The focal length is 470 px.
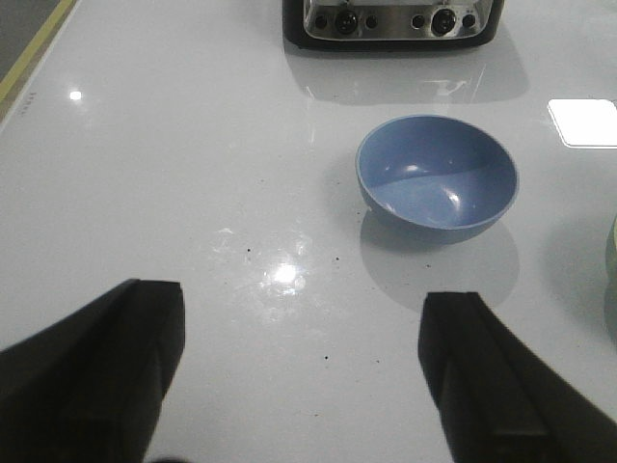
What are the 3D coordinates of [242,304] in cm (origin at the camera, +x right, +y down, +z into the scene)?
(-5.4, 7.7, 38.5)

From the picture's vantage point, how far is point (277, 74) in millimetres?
583

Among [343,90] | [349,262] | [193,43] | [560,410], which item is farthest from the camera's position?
[193,43]

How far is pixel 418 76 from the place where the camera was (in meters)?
0.577

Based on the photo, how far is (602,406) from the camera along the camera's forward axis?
0.332 metres

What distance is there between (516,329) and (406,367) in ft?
0.307

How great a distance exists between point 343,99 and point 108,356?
1.631ft

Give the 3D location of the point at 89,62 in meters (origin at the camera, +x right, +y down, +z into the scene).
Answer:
(-0.277, -0.186, 0.601)

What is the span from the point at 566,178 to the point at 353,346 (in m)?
0.279

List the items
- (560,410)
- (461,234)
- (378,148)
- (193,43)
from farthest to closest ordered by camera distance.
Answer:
(193,43) → (378,148) → (461,234) → (560,410)

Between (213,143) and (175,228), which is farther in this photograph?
(213,143)

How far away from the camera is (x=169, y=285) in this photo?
4.29 inches

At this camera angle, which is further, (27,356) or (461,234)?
(461,234)

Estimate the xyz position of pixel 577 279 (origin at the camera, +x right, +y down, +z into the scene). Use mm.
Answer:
(223, 58, 396)

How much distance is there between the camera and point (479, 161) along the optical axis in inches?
17.17

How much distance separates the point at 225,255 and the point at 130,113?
0.759 ft

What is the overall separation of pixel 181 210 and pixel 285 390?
7.72 inches

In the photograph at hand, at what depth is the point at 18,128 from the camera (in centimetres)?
52.3

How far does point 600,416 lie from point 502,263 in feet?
1.174

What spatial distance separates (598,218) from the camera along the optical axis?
436mm

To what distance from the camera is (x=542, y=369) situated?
0.083 m

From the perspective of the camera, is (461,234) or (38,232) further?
(38,232)

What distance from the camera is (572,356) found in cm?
35.5
